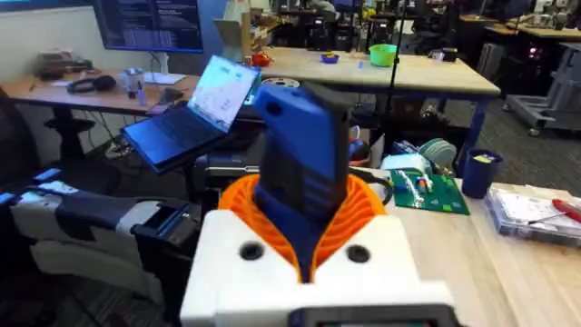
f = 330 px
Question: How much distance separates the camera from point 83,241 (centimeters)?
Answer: The camera is 40.1 cm from point 83,241.

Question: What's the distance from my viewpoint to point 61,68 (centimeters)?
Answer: 206.8 cm.

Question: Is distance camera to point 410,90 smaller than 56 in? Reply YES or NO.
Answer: NO

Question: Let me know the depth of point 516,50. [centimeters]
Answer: Roughly 518.4 cm from the viewpoint.

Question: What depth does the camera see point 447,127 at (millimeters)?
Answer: Its depth is about 2402 mm.

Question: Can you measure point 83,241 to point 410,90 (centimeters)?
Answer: I'd say 229.2 cm.

